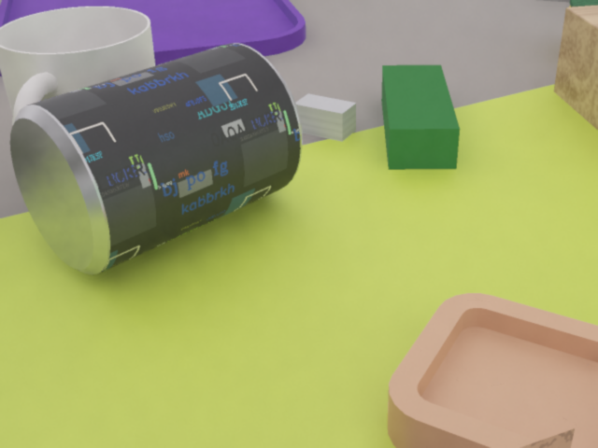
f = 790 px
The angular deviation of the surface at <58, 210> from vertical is 0 deg.
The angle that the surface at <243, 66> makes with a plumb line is 67 deg.
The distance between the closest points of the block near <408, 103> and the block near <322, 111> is 16 millimeters.
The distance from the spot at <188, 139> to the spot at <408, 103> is 154 millimeters.
